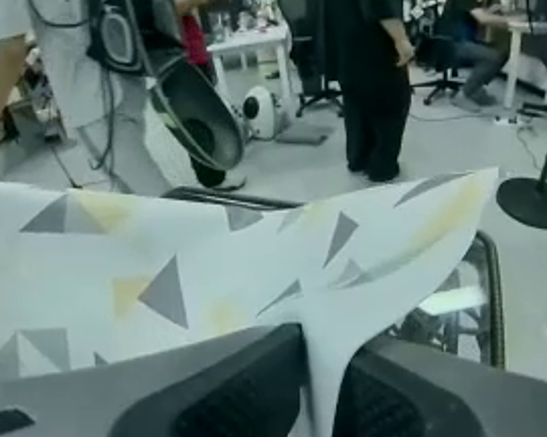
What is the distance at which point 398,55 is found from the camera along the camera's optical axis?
1.208m

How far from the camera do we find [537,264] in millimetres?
1184

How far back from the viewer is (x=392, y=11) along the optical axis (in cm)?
102.1

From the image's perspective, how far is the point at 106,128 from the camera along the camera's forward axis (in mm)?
944

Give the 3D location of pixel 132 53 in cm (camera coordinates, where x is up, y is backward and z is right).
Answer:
(48.2, -80.7, -43.7)

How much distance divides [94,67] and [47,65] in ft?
0.557

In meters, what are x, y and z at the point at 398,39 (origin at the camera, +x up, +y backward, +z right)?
(0.766, -1.108, 0.532)

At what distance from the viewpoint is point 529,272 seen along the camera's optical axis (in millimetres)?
1168

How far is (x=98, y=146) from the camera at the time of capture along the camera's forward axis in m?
0.975

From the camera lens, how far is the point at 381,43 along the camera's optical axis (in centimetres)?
117.0

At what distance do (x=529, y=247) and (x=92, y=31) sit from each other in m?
2.054

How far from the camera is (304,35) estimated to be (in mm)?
2516

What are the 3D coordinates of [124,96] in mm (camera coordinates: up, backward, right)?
(394, -929, -506)

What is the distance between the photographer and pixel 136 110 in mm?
1009
